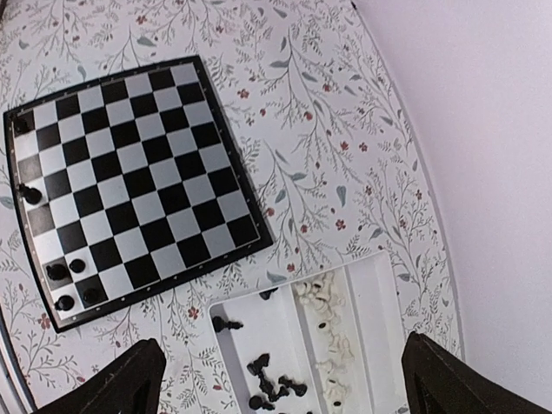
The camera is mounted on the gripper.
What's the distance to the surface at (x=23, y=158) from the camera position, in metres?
about 0.258 metres
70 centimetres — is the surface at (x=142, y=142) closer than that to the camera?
yes
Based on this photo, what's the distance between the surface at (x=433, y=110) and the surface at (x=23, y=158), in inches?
about 26.1 inches
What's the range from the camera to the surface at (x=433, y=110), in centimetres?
about 49.9 centimetres
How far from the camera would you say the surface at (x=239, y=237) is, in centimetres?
about 34.6 centimetres
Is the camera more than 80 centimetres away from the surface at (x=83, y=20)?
no
